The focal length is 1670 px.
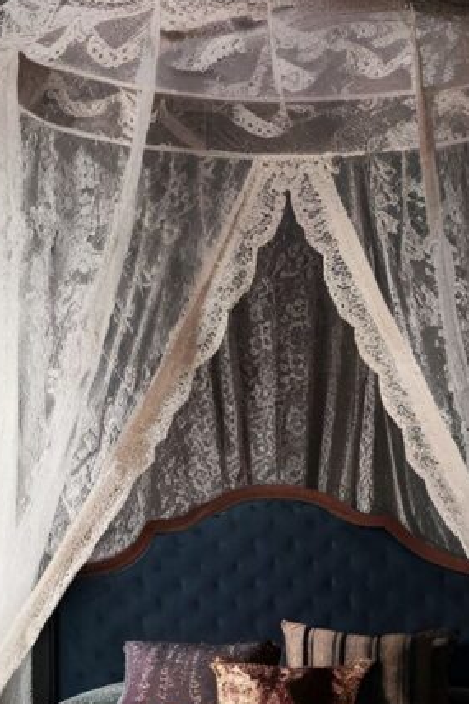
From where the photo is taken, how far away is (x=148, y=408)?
422 centimetres

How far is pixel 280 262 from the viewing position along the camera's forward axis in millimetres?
5323

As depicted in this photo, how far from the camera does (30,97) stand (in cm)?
406

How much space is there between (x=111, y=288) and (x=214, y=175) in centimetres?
94

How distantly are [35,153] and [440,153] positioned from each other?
0.97 meters

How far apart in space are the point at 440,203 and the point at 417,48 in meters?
0.34

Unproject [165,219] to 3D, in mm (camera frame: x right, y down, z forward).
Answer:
(-185, -353, 4533)

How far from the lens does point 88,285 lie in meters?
3.89

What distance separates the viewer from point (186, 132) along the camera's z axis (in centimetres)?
459

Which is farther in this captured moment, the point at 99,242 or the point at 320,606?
the point at 320,606

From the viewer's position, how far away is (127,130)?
13.4ft

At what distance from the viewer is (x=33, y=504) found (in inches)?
148

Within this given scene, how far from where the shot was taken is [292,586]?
538 centimetres

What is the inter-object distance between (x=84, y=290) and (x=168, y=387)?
0.49 meters

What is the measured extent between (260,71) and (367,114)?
1.07 ft

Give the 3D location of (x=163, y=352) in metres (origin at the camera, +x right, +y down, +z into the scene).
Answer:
(-0.18, 0.00, 4.33)

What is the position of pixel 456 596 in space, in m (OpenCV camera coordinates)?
(0.72, 0.79, 5.33)

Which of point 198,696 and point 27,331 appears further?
point 198,696

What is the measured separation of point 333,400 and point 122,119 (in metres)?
1.51

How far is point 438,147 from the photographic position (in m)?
4.06

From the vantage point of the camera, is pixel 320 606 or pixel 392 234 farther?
pixel 320 606
